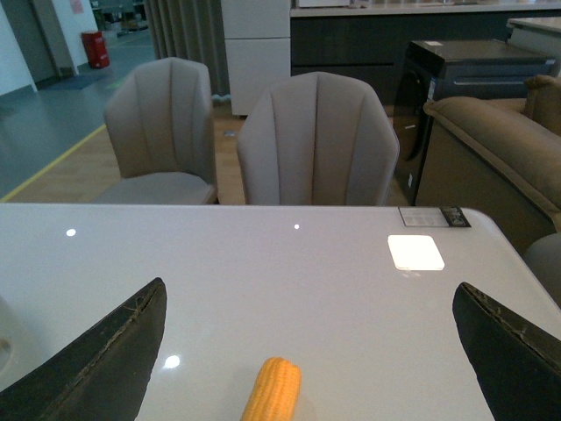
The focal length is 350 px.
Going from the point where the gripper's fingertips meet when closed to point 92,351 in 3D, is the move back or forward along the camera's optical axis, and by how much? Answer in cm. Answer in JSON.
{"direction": "back", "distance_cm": 3.0}

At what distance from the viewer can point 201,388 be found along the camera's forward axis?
42.9 centimetres

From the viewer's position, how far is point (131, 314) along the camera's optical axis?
0.266ft

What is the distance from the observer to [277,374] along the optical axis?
38.6 centimetres

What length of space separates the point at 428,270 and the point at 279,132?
23.43 inches

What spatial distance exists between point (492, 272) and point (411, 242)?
0.147 m

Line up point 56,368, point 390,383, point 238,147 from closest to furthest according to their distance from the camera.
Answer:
point 56,368 → point 390,383 → point 238,147

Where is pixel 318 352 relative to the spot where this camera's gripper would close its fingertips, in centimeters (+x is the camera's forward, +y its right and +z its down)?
(37.7, 4.4, 16.6)

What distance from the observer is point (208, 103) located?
1291 mm

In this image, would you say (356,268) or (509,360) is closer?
(509,360)

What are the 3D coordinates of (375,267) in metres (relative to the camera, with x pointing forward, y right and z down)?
(0.637, 0.173, 0.096)

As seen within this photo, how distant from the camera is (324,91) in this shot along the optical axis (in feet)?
3.311

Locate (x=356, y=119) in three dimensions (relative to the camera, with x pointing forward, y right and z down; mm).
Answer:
(1010, 219, -275)

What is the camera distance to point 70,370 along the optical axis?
0.214 feet

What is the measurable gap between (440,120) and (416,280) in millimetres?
1288

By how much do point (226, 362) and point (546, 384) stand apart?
1.457 ft

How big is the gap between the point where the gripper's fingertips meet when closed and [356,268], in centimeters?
55.3

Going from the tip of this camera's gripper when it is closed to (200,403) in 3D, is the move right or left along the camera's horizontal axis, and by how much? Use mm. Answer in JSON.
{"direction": "left", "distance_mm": 103}

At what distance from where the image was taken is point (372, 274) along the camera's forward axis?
0.619 meters

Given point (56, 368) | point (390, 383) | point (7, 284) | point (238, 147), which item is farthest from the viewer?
point (238, 147)

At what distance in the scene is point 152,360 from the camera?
0.295 ft

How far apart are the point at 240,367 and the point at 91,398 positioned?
1.379ft

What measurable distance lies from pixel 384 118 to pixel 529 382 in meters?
1.008

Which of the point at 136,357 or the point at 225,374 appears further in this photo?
the point at 225,374

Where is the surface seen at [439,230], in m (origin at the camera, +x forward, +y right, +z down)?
(0.726, 0.332, 0.032)

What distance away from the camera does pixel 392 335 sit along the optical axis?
0.506 m

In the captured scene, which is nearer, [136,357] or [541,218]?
[136,357]
